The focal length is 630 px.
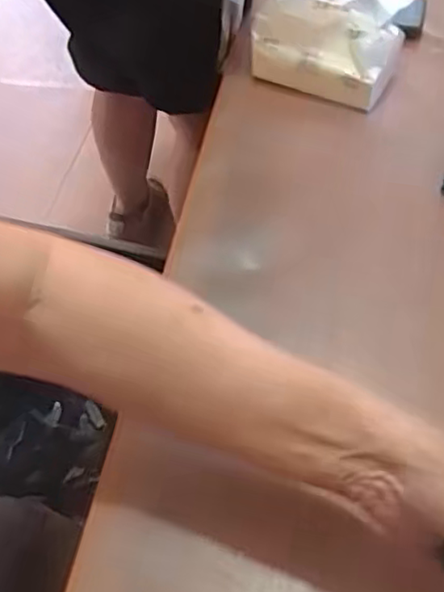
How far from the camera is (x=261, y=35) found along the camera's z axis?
64.0cm

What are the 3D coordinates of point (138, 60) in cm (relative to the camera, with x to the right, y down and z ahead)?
(-9.7, -28.7, 78.5)

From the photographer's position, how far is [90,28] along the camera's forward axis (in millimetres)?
800

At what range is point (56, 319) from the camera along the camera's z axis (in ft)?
1.121

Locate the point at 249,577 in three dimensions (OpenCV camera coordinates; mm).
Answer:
(18, 164, 364)

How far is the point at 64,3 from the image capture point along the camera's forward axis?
0.799 m

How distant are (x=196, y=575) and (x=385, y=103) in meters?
0.503

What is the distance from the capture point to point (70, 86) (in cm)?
178.5

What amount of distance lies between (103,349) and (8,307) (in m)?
0.052

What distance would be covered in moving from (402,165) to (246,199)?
15.3 cm

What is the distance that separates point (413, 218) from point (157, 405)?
32.1 centimetres

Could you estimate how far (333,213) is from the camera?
1.868 ft

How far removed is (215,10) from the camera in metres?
0.684

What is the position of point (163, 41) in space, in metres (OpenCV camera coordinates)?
(-0.063, -0.294, 0.742)

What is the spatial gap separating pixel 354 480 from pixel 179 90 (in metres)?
0.615

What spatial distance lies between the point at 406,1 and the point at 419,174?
0.186m

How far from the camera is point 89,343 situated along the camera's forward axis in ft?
1.127

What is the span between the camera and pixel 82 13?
77.7 centimetres
